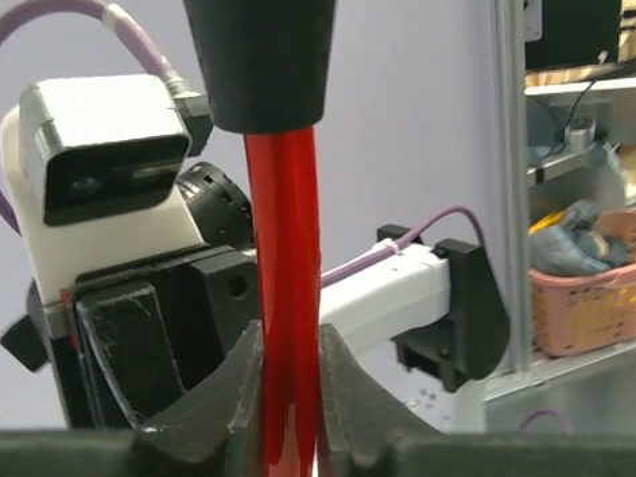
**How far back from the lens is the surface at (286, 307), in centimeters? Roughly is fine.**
approx. 10 cm

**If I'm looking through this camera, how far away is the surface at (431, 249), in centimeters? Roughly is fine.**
approx. 40 cm

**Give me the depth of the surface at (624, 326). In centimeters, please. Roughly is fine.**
approx. 90 cm

